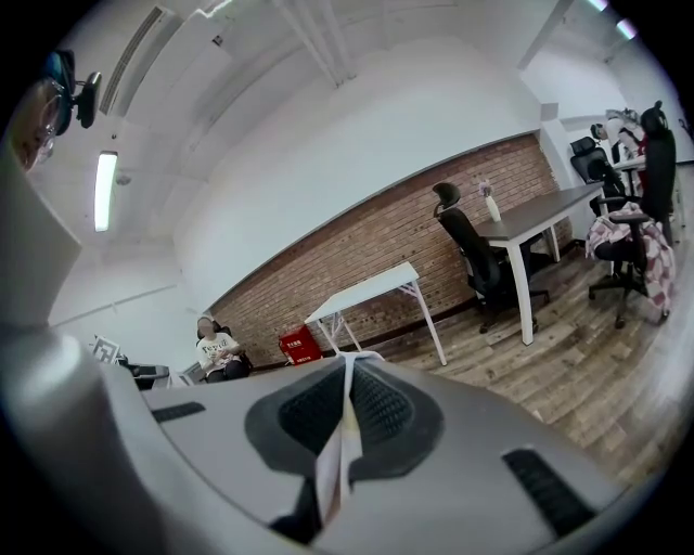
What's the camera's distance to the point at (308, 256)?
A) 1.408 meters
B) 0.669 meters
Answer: A
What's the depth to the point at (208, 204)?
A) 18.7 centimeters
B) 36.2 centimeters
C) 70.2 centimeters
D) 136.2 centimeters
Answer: D
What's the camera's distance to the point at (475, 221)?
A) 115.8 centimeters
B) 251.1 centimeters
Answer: A
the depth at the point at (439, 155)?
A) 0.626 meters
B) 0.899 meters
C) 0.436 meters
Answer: B
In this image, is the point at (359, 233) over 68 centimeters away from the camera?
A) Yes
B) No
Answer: A
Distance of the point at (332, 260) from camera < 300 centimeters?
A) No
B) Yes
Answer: B
